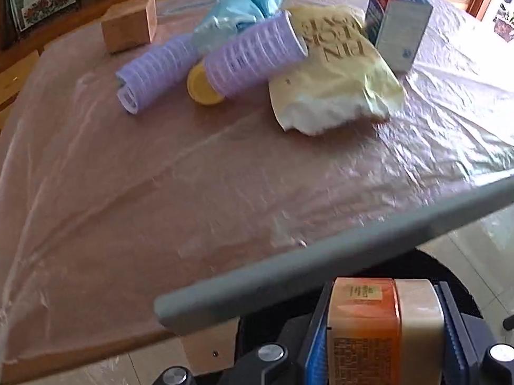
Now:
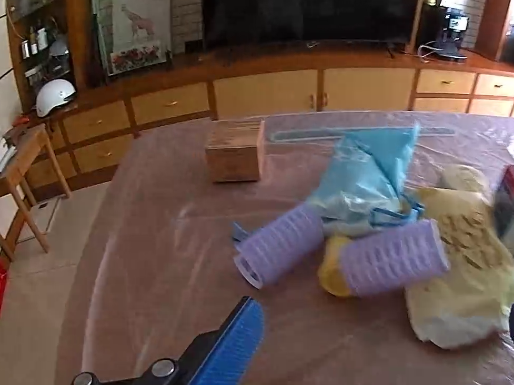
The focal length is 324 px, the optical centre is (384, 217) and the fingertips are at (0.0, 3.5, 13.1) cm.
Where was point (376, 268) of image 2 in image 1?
[235, 60]
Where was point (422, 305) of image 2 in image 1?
[284, 95]
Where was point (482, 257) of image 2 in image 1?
[343, 48]
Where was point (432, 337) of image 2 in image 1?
[297, 125]
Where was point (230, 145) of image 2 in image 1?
[122, 14]
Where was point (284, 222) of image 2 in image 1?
[161, 49]
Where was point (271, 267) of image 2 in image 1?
[147, 89]
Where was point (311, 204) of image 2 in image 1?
[189, 35]
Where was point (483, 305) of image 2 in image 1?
[344, 86]
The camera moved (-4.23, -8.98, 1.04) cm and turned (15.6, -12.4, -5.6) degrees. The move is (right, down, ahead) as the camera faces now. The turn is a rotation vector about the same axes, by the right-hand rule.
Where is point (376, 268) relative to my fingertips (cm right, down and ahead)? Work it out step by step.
Same point in image 1: (235, 60)
Lens distortion: too large to triangulate
Estimated depth ≈ 20.8 cm
Right of the camera = (x - centre x) * depth / focal length = (376 - 384) * 20.8 / 324 = -0.5 cm
Down from the camera = (y - centre y) * depth / focal length = (268 - 217) * 20.8 / 324 = 3.3 cm
Offset = (right, down, depth) - fingertips = (-0.5, 3.3, 20.8) - (0.0, 3.5, 13.1) = (-0.5, -0.2, 7.7) cm
Would the fingertips close on that exact spot? no
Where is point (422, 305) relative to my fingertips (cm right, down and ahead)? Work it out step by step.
Same point in image 1: (284, 95)
Lens distortion: too large to triangulate
Estimated depth ≈ 21.5 cm
Right of the camera ≈ 2.6 cm
Down from the camera ≈ 6.0 cm
Offset = (right, down, depth) - fingertips = (2.6, 6.0, 21.5) - (0.0, 3.5, 13.1) = (2.6, 2.5, 8.4) cm
Would the fingertips close on that exact spot? no
